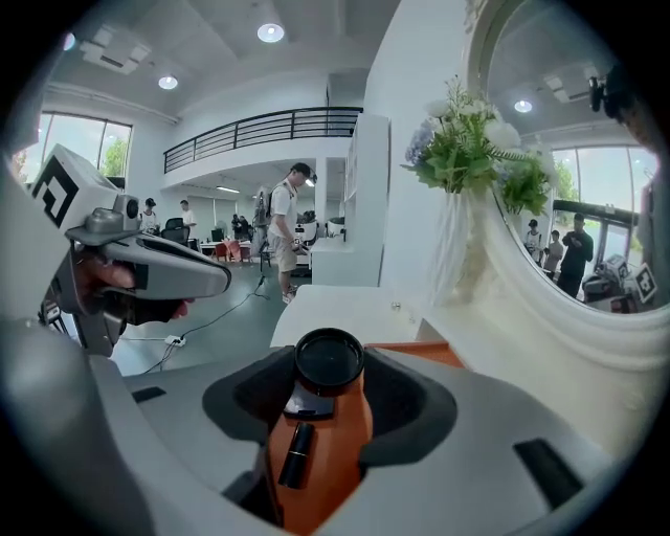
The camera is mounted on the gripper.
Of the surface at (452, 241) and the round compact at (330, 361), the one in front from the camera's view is the round compact at (330, 361).
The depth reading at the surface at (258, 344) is 125.0cm.
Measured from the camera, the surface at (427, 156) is 22.6cm away.
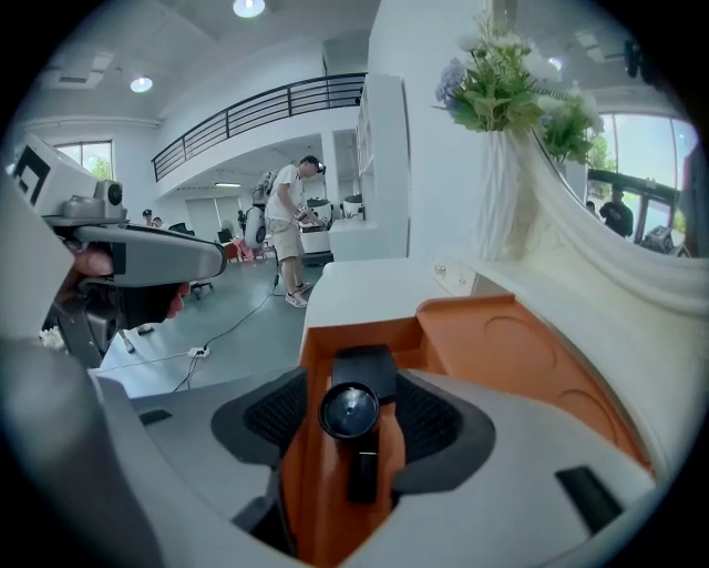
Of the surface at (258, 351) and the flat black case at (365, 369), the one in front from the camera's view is the flat black case at (365, 369).
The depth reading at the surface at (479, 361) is 11.1cm.
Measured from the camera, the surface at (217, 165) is 263.9cm away.
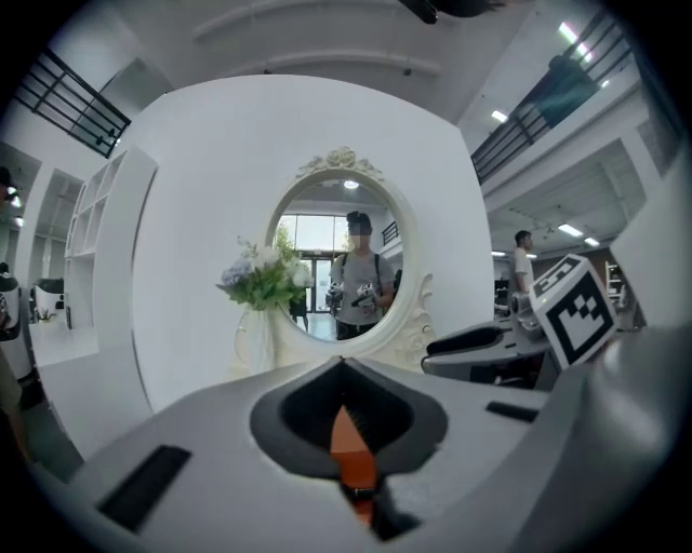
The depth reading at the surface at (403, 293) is 50.5cm.
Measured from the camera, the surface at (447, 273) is 54.5cm away.
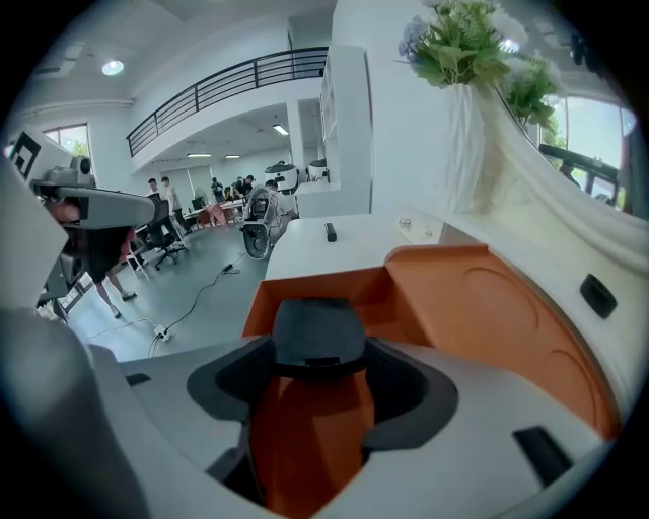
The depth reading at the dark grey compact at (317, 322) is 11.9cm.
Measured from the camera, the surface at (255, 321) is 12.4cm away.
